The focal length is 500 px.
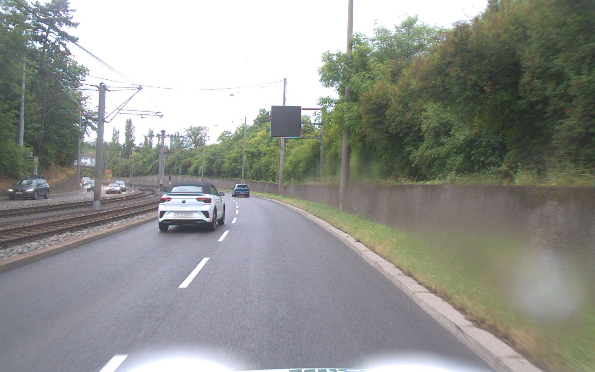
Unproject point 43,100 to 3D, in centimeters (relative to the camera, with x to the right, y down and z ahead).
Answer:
(-3091, -939, 5975)

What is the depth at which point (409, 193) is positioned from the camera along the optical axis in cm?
1307

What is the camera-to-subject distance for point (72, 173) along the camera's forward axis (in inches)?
2768

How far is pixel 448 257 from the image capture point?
810cm

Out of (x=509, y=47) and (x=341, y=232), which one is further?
(x=341, y=232)

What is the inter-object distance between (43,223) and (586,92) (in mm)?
18203

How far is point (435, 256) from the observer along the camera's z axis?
28.1ft

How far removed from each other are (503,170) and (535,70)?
3.38 m

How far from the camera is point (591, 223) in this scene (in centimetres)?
565

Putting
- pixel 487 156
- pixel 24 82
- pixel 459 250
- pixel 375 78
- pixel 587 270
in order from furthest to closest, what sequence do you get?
pixel 24 82 > pixel 375 78 > pixel 487 156 > pixel 459 250 > pixel 587 270

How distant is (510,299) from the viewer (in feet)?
18.4

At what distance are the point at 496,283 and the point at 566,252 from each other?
884 millimetres

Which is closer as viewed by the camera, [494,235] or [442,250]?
[494,235]

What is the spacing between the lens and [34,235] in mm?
15562

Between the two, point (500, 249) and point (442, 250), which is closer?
point (500, 249)

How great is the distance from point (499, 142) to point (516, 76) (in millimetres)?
4039

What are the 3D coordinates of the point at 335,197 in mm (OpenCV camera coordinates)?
(1629, 689, 24864)

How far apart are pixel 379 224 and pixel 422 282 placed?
25.4ft

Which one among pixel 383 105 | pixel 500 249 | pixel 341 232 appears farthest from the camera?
pixel 383 105

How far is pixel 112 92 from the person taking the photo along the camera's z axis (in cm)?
2791

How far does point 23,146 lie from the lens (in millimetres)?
46396

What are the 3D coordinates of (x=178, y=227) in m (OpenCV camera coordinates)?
(-3.64, 1.23, 14.70)

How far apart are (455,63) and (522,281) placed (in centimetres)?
504
